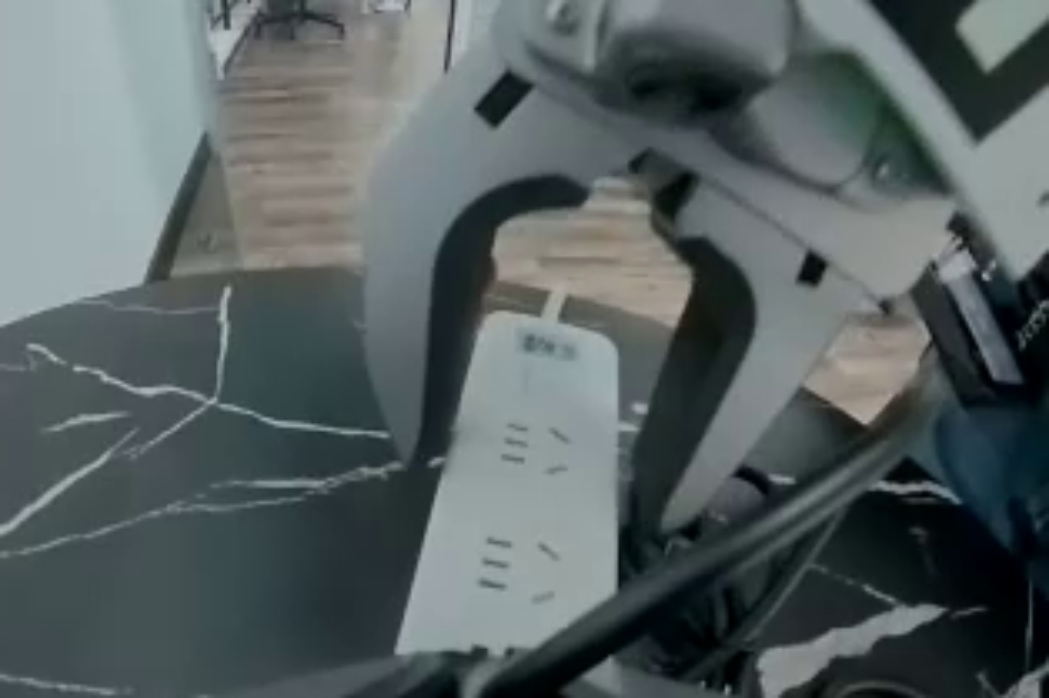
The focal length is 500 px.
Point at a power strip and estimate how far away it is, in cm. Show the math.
Position in the image: (526, 465)
Edge pixels: (443, 469), (615, 511)
Span in pixels = sqrt((615 - 443)^2 + (511 - 469)^2) = 177 px
True span: about 5.2 cm
Depth = focal length * true span / span in pixels = 500 * 5.2 / 177 = 14.7 cm
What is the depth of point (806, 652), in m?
0.152
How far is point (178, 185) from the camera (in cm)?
144.2
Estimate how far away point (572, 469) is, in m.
0.150
